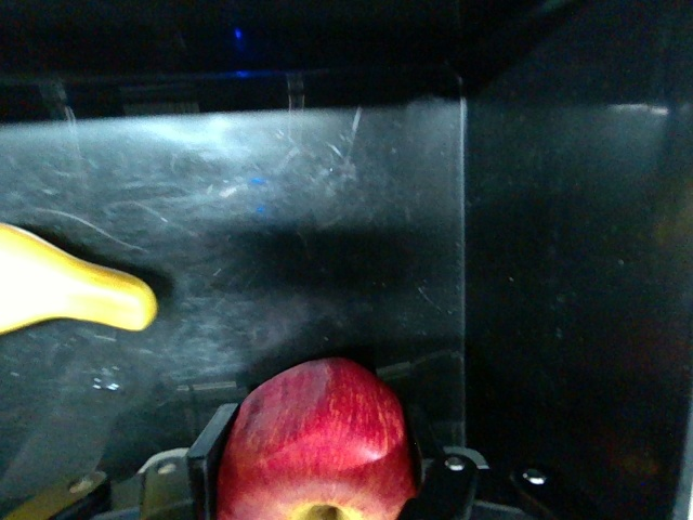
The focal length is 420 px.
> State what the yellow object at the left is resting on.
the dark bin floor
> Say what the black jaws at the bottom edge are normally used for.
gripping objects
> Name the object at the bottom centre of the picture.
a red apple
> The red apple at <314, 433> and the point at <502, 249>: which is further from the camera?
The point at <502, 249>.
